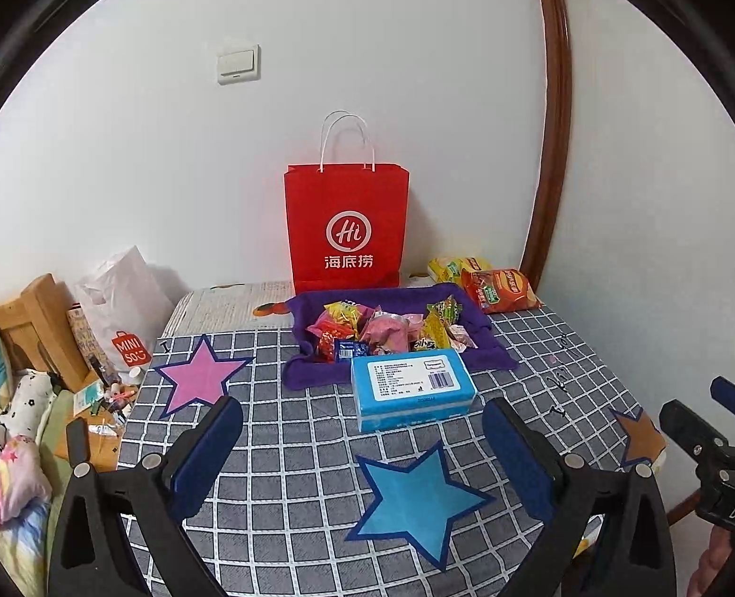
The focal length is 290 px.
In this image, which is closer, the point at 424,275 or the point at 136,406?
the point at 136,406

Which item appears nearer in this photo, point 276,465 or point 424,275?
point 276,465

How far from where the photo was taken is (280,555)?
0.20m

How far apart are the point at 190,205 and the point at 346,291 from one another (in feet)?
1.33

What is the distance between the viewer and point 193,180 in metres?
0.51

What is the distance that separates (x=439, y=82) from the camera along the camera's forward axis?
511 mm

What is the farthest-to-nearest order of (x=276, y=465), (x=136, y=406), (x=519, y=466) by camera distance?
(x=136, y=406)
(x=276, y=465)
(x=519, y=466)

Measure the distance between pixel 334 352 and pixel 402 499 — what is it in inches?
9.46

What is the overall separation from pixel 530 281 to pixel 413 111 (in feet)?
2.04

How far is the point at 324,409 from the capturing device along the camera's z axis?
1.246 feet

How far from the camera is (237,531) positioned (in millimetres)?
213

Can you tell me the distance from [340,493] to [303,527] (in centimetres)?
6.0

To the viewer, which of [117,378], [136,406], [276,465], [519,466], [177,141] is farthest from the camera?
[117,378]

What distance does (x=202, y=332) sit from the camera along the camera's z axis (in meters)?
0.50

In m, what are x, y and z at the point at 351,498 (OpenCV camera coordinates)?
(-0.017, 0.222, 0.267)

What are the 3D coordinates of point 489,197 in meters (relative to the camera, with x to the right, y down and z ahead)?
(0.326, -0.275, 0.696)

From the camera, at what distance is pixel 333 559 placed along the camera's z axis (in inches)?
7.95

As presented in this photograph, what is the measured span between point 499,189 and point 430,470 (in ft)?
2.29

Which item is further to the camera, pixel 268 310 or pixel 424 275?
pixel 424 275

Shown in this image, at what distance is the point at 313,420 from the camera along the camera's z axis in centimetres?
36.4

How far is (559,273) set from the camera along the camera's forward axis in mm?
721

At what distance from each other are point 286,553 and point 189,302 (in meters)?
0.57

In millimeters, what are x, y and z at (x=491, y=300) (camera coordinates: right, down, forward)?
(265, 2, 583)
